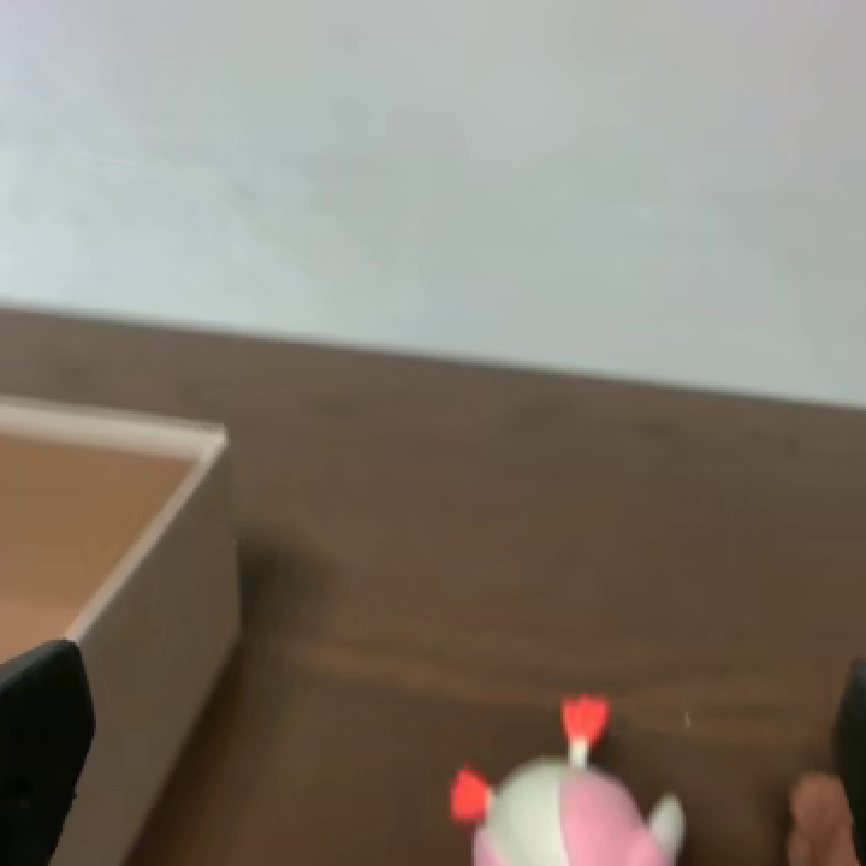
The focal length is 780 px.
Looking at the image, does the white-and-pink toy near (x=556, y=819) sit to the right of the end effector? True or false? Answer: True.
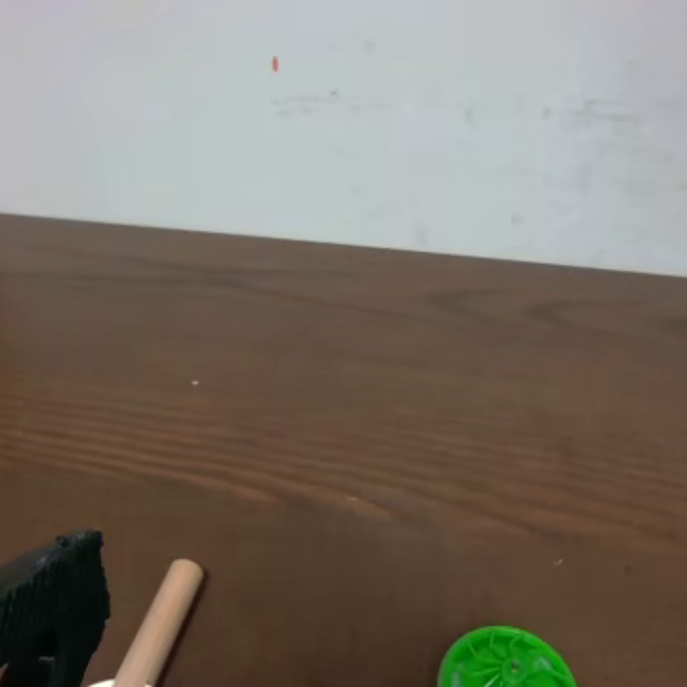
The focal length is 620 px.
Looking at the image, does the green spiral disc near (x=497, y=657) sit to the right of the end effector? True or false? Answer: True.
